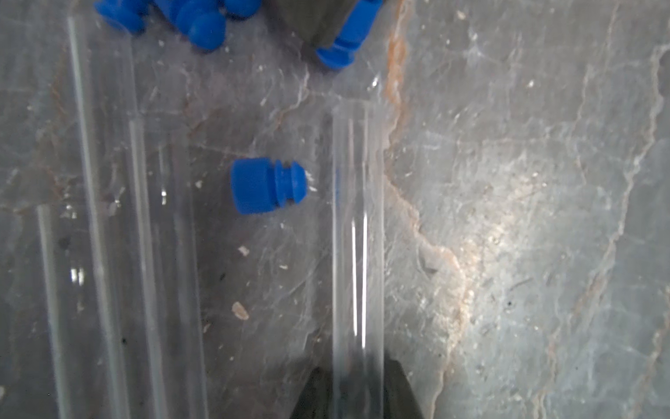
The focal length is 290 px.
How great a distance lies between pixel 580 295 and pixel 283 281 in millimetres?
96

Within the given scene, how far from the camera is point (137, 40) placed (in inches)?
4.01

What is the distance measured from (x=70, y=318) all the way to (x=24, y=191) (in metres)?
0.04

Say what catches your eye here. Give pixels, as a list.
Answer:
- clear test tube [357,237]

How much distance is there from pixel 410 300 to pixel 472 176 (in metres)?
0.04

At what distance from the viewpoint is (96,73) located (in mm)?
103

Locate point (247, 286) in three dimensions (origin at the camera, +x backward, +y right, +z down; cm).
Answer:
(-9.8, -2.9, 2.4)

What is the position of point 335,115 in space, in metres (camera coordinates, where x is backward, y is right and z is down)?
(-0.096, 0.000, -0.028)

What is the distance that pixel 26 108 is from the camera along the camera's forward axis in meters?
0.10

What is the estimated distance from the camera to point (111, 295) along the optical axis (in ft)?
0.33

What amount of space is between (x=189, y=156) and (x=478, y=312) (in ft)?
0.35

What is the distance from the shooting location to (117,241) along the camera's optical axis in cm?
10.2

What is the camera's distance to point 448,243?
0.305 ft

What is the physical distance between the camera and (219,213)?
99mm

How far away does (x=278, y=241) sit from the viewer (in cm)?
9.7
